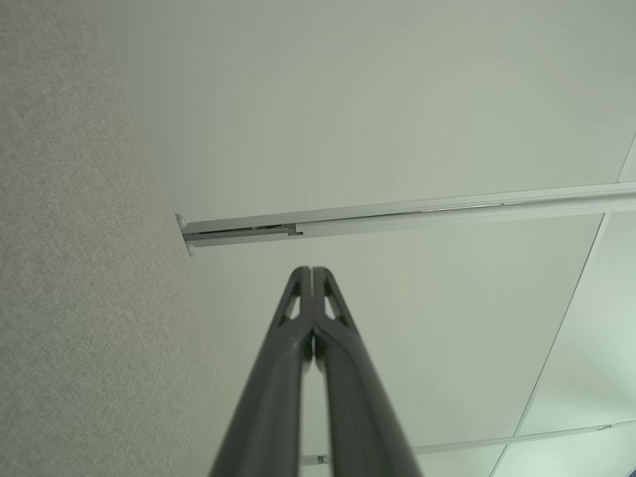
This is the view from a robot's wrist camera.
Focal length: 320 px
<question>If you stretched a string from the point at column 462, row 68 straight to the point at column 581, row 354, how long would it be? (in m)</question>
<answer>0.975 m</answer>
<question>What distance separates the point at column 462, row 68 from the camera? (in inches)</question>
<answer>24.4 in</answer>
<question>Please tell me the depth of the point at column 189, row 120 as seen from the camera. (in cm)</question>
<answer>63.8 cm</answer>
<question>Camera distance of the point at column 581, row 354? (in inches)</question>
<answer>39.5 in</answer>
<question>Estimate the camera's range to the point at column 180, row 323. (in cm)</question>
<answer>34.8 cm</answer>
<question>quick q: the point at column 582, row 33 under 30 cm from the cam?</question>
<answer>no</answer>
